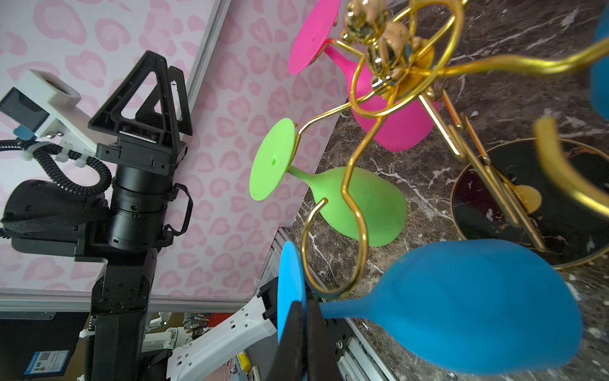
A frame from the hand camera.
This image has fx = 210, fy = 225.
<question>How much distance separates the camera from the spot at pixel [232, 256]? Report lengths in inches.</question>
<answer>28.4 inches</answer>
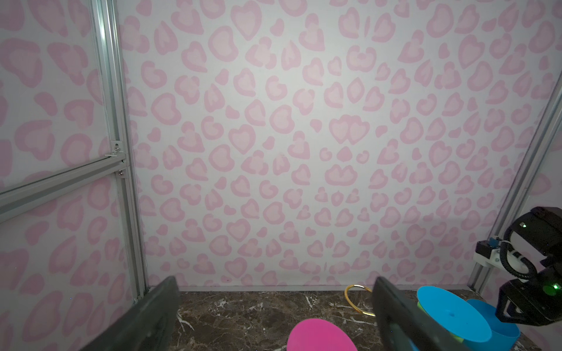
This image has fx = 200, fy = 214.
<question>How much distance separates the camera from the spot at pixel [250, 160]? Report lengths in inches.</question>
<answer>22.0 inches</answer>
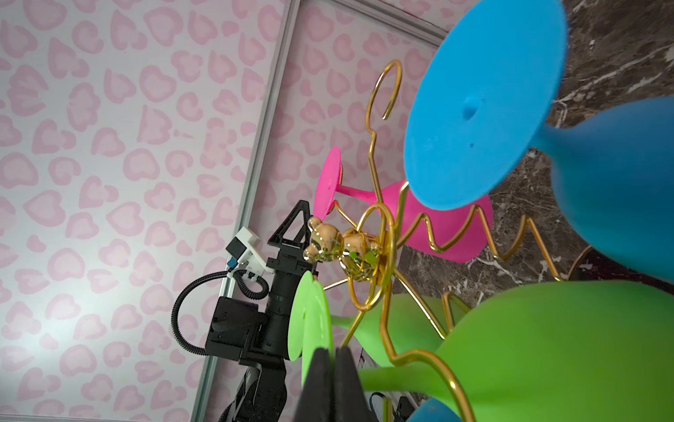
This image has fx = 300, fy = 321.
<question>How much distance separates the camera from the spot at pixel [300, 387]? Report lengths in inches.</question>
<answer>31.5 inches</answer>
